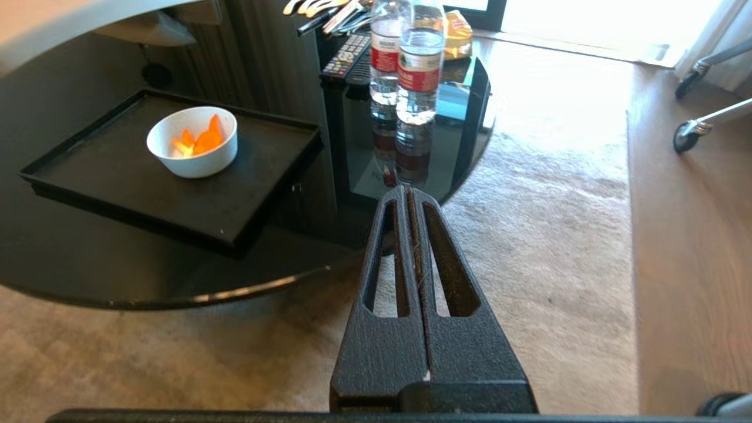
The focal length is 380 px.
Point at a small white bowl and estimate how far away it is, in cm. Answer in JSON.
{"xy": [197, 166], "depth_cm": 51.5}
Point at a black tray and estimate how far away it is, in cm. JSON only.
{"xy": [100, 174], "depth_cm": 54.7}
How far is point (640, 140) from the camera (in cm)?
130.8
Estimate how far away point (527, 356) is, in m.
0.817
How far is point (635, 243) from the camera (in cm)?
101.8
